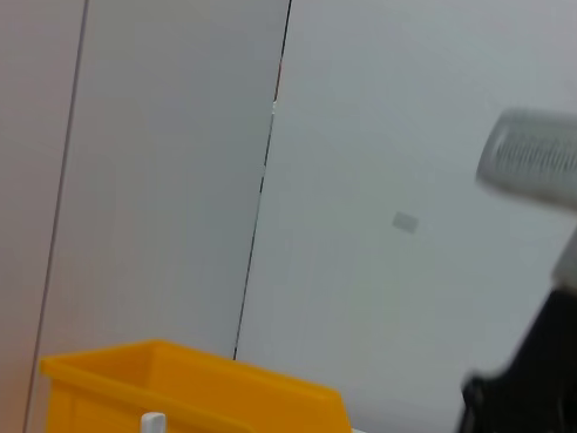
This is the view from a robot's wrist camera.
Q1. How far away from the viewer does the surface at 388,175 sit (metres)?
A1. Somewhere near 0.893 metres.

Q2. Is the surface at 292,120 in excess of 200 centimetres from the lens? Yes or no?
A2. No.

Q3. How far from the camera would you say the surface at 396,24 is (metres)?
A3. 0.891 metres, roughly.

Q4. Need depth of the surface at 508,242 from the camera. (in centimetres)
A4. Roughly 84.9 centimetres.

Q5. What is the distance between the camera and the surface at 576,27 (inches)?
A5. Its depth is about 32.6 inches.

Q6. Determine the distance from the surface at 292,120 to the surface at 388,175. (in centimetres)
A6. That's roughly 14.6 centimetres.

